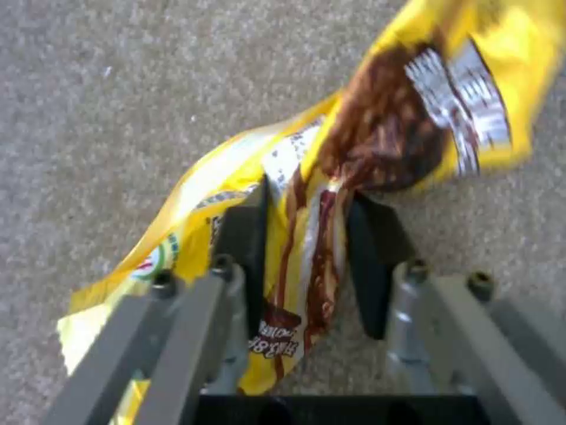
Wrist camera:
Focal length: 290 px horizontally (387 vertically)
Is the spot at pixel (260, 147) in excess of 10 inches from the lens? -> No
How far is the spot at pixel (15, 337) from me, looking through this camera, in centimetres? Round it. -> 12 centimetres
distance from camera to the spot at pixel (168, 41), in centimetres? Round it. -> 15 centimetres
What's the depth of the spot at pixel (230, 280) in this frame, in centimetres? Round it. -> 8 centimetres
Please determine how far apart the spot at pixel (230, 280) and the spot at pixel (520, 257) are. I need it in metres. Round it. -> 0.12 metres
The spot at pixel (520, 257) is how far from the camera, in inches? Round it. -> 5 inches
